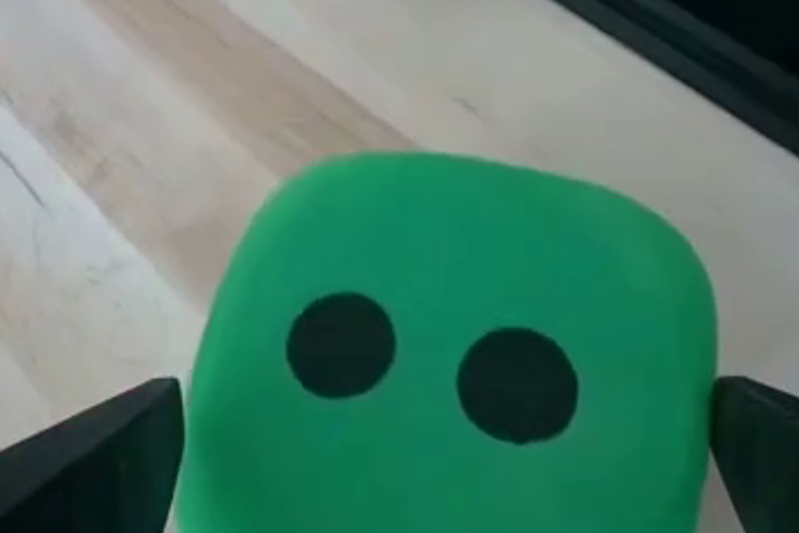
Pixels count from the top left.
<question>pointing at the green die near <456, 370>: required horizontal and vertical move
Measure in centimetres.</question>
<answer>0.1 to the right, 0.3 up</answer>
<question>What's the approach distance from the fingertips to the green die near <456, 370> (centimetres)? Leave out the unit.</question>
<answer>0.6</answer>
